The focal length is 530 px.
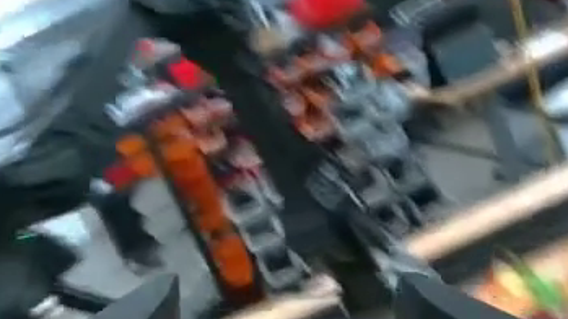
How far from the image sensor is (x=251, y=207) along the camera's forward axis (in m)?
2.249

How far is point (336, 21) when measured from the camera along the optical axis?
2212 mm

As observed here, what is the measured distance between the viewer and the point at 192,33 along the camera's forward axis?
532 millimetres

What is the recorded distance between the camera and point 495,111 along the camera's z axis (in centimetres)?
260.9

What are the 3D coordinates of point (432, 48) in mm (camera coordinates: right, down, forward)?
(588, -444, 2226)

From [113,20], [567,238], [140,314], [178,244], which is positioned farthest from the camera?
[178,244]

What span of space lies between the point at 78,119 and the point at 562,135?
6.783 feet

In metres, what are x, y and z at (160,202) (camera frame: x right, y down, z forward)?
(-0.683, 0.237, 2.829)

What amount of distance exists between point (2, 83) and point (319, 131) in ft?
12.085

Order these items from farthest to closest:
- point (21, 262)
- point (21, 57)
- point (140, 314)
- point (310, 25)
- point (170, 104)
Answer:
point (21, 57) → point (170, 104) → point (310, 25) → point (21, 262) → point (140, 314)

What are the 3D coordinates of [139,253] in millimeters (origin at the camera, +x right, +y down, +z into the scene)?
(-1201, 772, 4207)

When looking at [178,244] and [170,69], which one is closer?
[170,69]

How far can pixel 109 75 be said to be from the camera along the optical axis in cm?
40.0

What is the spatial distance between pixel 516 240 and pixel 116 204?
3929 mm

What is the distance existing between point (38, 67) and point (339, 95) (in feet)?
11.640

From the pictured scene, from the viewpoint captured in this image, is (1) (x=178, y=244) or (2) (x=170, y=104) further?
(1) (x=178, y=244)

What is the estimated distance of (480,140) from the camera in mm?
4117

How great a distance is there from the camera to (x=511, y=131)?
262.9cm

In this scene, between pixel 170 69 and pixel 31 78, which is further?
pixel 31 78

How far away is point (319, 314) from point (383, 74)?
176.9 centimetres

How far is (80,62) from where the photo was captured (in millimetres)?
399

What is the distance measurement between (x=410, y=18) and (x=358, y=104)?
0.411m

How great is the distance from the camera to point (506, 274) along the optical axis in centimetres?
39.4
